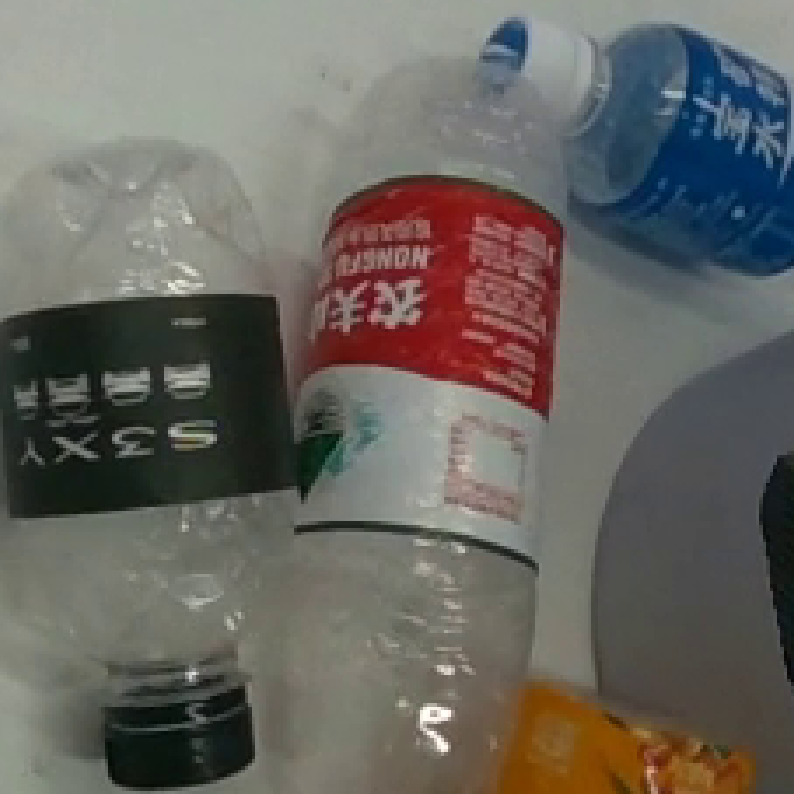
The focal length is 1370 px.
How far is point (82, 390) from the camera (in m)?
0.271
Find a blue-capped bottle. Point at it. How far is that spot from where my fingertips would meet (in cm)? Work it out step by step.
Where the fingertips would meet: at (339, 562), depth ≈ 14.8 cm
Blue-capped bottle: at (708, 152), depth ≈ 38.7 cm
Forward = object depth − fingertip depth = 38.7 − 14.8 = 23.9 cm
Right of the fingertips ≈ 9.2 cm
Down from the fingertips ≈ -7.7 cm
Straight-line distance = √(forward² + right² + down²) = √(23.9² + 9.2² + (-7.7)²) = 26.7 cm
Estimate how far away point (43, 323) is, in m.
0.275
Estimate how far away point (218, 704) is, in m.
0.289
